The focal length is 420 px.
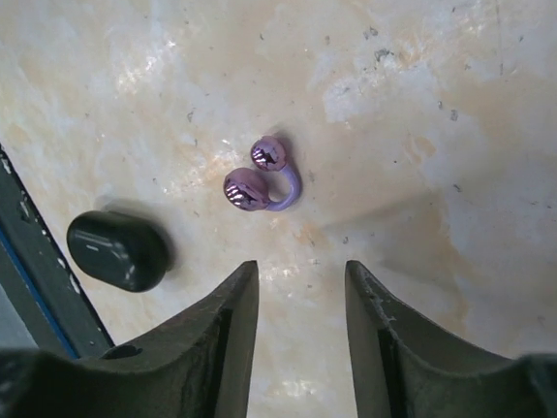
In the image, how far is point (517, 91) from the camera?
0.106 meters

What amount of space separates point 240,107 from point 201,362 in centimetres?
11.3

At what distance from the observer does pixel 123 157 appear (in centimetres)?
21.9

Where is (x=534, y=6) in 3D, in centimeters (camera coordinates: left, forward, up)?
(-6.3, 9.7, 5.0)

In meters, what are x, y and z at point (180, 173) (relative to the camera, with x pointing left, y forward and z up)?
(0.045, 0.198, 0.017)

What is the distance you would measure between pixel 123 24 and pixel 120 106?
38mm

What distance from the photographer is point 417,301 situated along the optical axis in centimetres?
14.8

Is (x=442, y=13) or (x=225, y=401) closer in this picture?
(x=225, y=401)

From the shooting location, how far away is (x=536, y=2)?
97 millimetres

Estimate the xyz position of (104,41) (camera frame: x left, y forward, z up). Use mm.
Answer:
(78, 195, 76)

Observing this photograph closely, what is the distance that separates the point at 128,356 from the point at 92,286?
0.814 ft

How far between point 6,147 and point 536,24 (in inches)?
12.24

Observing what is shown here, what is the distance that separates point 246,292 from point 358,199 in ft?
0.181

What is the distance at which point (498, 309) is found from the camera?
131 millimetres

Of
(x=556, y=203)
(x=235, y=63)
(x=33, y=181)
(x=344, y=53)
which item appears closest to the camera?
(x=556, y=203)

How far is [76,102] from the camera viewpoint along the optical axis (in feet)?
0.740

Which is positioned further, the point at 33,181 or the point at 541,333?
the point at 33,181

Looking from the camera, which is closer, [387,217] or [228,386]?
[228,386]

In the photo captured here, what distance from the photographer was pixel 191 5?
159 mm

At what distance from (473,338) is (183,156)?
0.459 ft

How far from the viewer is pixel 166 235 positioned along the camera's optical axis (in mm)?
222

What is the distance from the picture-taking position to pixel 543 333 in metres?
0.125

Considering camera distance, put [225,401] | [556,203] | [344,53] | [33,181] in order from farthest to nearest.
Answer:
1. [33,181]
2. [344,53]
3. [556,203]
4. [225,401]
